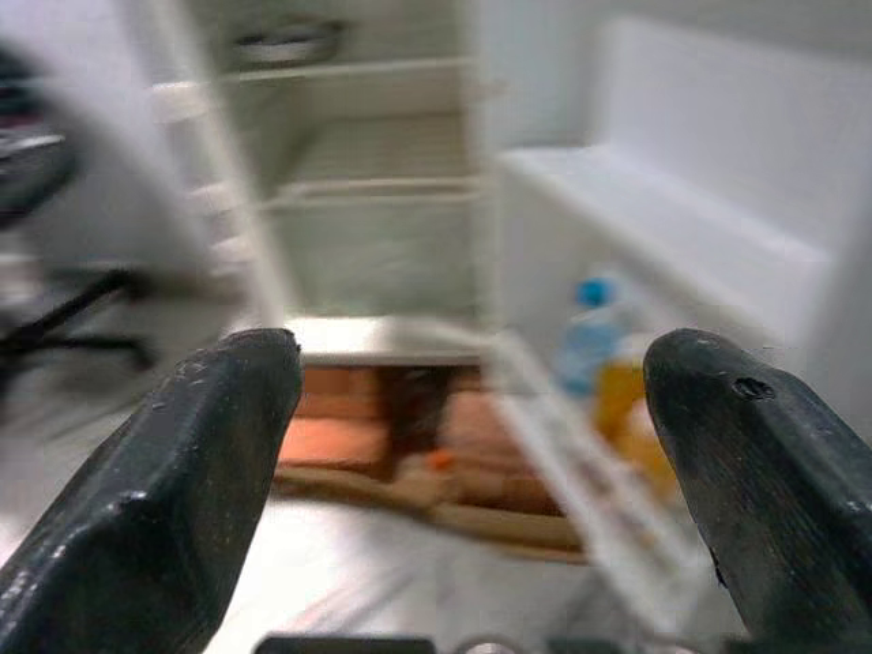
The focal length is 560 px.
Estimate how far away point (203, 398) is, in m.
0.07
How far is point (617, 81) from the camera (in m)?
0.43
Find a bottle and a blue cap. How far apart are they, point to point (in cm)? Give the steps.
Bottle: pixel (592, 337), depth ≈ 51.0 cm
Blue cap: pixel (594, 292), depth ≈ 49.6 cm
Gap in the image plane ≈ 4.0 cm
Depth gap = 51.0 - 49.6 = 1.4 cm
Distance = sqrt(gap in the image plane^2 + depth gap^2) = sqrt(4.0^2 + 1.4^2) = 4.2 cm
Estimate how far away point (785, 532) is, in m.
0.07
